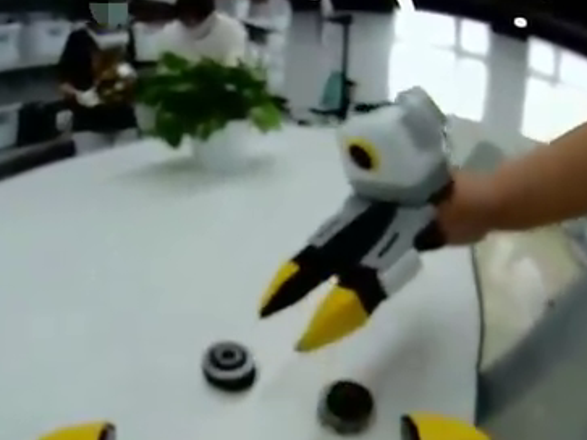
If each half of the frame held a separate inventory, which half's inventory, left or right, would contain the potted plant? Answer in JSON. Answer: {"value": "left"}
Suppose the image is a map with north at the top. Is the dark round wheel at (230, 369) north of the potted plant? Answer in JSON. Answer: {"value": "no"}
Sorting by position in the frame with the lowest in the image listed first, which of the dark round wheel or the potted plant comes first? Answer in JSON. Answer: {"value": "the dark round wheel"}
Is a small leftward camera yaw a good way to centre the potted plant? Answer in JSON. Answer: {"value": "yes"}
